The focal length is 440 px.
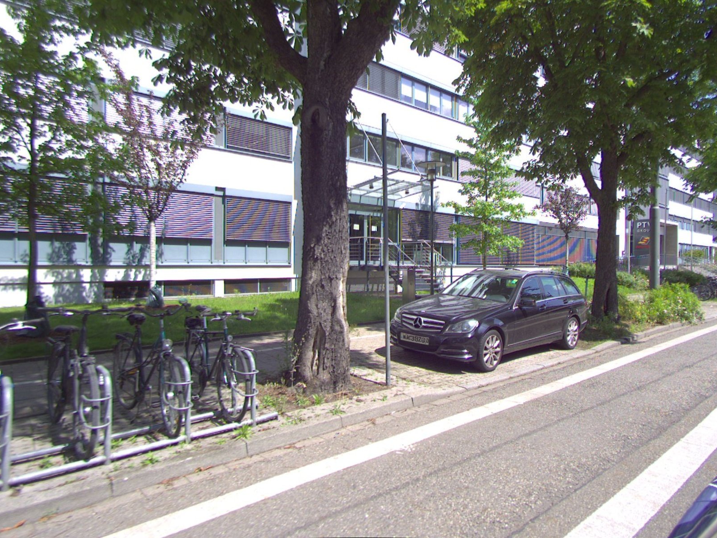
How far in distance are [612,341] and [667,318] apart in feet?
12.2

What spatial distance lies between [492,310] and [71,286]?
13.2 metres

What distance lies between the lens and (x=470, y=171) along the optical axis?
20.0 m

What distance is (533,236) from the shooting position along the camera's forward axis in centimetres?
2811

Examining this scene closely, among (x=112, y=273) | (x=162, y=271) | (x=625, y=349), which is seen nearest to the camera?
(x=625, y=349)

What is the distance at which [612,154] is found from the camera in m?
10.5

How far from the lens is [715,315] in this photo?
529 inches

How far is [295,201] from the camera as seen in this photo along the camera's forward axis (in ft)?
62.5

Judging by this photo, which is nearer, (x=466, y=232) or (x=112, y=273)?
(x=112, y=273)

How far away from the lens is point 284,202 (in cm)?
2085

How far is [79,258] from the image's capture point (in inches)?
561

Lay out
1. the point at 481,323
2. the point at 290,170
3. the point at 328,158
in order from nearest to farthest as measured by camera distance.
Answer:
the point at 328,158 → the point at 481,323 → the point at 290,170

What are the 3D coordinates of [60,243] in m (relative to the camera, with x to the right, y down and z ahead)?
(-9.23, -0.75, 13.93)

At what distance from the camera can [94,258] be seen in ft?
47.6

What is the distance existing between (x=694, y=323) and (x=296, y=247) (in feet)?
45.7

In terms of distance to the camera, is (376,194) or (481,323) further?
(376,194)

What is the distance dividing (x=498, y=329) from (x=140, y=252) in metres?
12.9

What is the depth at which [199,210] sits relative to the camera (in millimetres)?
18403

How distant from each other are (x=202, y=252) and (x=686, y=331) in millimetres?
15004

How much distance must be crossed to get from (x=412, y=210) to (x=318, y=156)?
54.1 ft

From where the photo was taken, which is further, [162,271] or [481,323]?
[162,271]

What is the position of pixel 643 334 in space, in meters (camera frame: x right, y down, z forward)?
(6.22, 1.38, 9.61)

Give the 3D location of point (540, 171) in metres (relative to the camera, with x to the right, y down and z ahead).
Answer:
(4.39, -2.25, 10.63)
